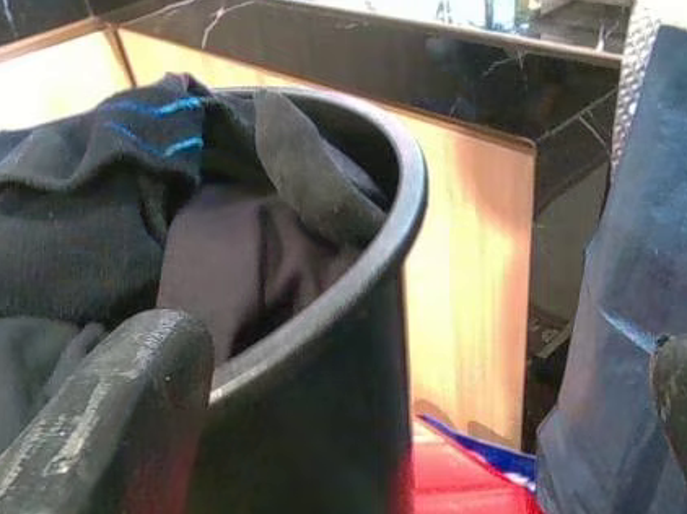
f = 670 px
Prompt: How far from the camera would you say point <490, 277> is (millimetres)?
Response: 742 mm

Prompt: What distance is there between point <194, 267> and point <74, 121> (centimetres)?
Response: 8.2 cm

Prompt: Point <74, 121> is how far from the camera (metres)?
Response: 0.260 m

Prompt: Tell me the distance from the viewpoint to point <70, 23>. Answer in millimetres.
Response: 1184 mm

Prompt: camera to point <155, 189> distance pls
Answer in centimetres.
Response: 25.0 cm

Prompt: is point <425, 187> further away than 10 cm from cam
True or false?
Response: true

